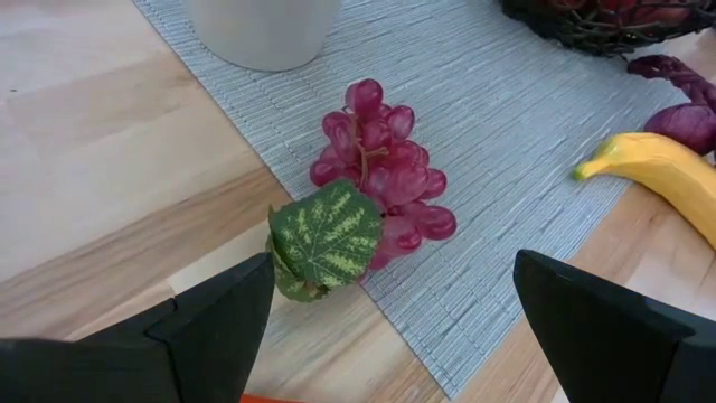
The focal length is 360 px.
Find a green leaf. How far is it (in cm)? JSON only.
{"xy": [327, 225], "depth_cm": 15.4}
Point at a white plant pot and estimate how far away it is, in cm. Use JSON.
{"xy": [264, 34], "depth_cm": 21.5}
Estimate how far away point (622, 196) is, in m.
0.293
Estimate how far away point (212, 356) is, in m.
0.071
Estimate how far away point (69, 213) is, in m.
0.173
